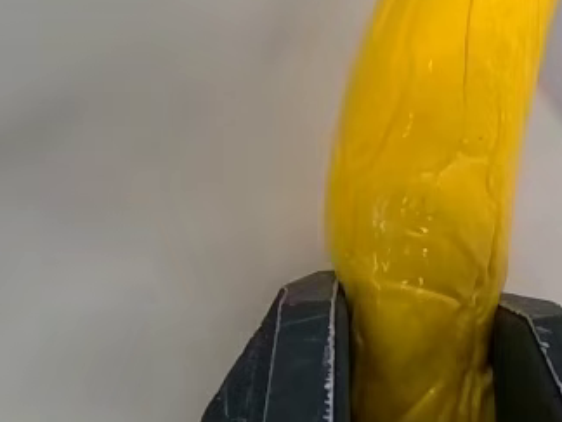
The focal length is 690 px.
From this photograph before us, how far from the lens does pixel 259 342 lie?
0.077m

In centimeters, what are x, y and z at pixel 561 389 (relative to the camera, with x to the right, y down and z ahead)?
(2.9, 1.8, 6.7)

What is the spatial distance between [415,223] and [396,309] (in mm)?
11

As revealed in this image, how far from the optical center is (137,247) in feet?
0.347

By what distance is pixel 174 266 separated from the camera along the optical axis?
10.6cm

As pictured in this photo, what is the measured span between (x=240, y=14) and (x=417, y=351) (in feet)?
0.203

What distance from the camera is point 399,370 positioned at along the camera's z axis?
0.274 feet

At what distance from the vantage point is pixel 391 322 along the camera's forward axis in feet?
0.274

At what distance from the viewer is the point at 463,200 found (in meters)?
0.084

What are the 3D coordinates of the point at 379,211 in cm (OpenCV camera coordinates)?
(1.2, 0.0, 8.6)

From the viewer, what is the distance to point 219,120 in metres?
0.111

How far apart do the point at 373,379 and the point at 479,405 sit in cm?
1.4

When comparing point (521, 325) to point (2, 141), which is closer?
point (521, 325)

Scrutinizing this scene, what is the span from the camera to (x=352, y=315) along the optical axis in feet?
0.283

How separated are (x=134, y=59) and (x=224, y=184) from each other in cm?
2.4

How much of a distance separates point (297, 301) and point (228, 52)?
4.6 centimetres

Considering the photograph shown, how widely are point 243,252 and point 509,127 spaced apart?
44 millimetres

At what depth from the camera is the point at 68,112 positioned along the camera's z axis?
0.110 m

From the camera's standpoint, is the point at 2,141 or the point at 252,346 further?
the point at 2,141

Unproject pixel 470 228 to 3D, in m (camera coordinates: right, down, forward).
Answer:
(0.024, 0.002, 0.084)
